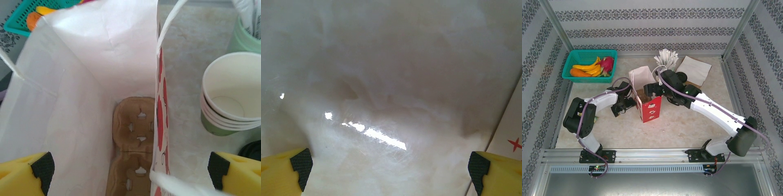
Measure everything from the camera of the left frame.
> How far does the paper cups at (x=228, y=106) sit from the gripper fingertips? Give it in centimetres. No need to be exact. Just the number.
24
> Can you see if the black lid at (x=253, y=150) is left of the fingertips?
no
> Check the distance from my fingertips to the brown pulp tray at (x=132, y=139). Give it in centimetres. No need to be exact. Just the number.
23
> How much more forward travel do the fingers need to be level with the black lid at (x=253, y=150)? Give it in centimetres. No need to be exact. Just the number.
12
